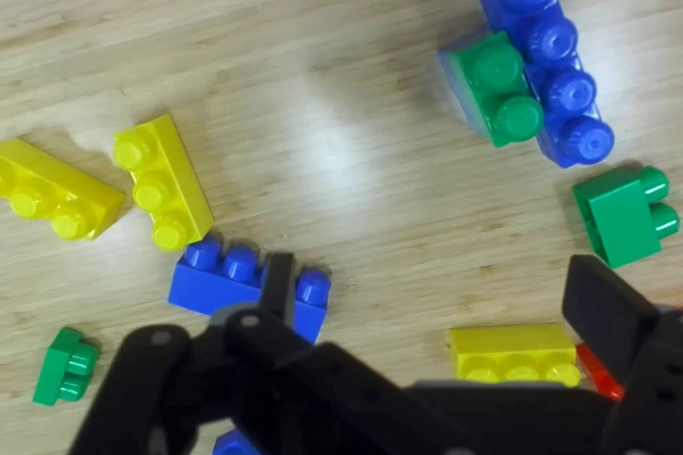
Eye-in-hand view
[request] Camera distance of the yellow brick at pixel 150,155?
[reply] Its depth is about 35.1 cm.
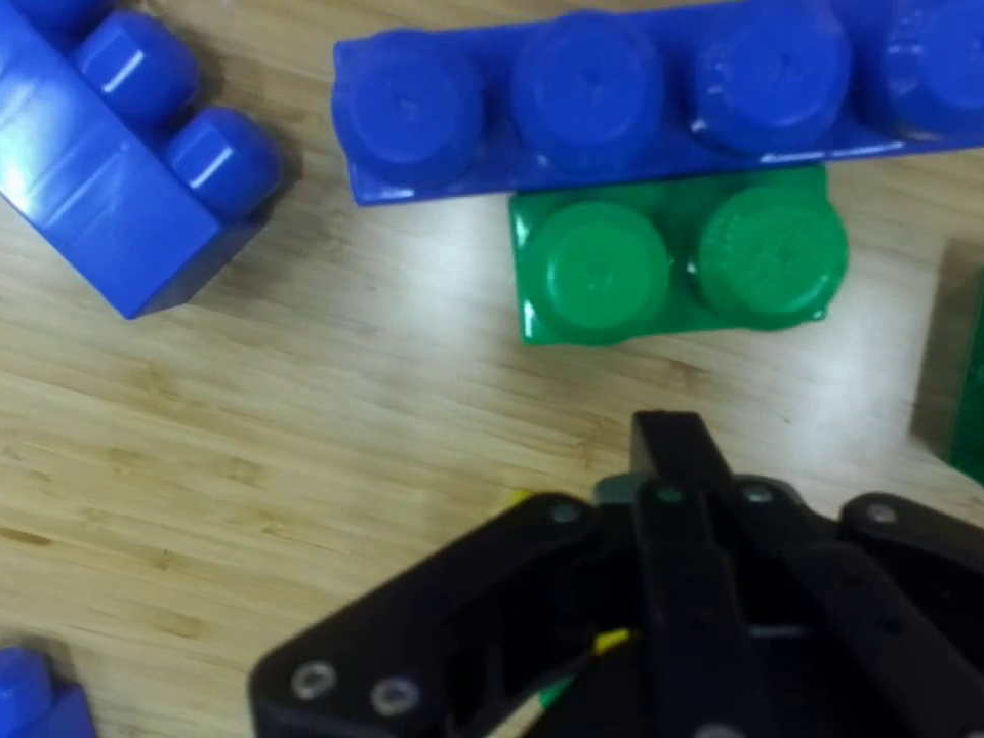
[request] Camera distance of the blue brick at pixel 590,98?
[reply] Its depth is about 12.3 cm.
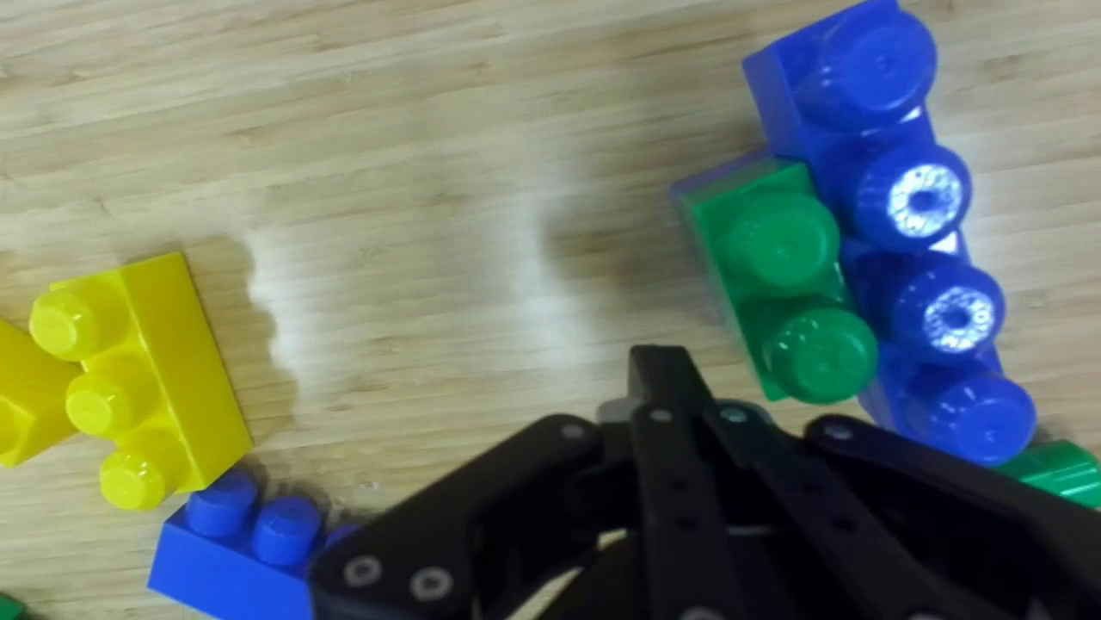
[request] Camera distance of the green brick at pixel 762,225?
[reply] Its depth is about 15.9 cm.
